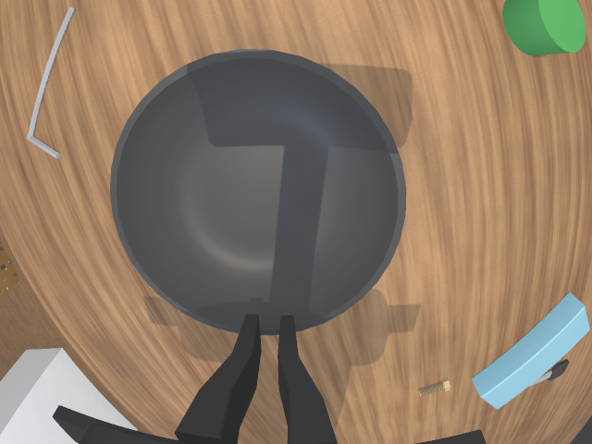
Prompt: Depth to the surface at x=399, y=113, please. I need it in mm.
Response: ~112 millimeters

Prompt: Tell me the distance from the viewpoint to the bolt located at x=436, y=388. I need it in mm.
Response: ~168 millimeters

Prompt: Tell me if the block located at x=534, y=352 is nearer to the camera than 65 millimeters. Answer yes or no.
Response: no

Prompt: Range to the surface at x=67, y=141? I need it in mm.
Response: ~115 millimeters

Prompt: What depth does the camera see the cylinder located at x=545, y=26 at? I need it in mm.
Response: ~70 millimeters

Prompt: Check which of the surface at x=532, y=36 and the hex key located at x=43, y=86 is farther from the camera.
Response: the hex key located at x=43, y=86

Prompt: How much distance separates the camera from the bowl located at x=258, y=191? I need it in mm.
Response: ~120 millimeters

Prompt: How far is the surface at x=101, y=42 from me, looking through this camera? I need it in mm.
Response: ~99 millimeters

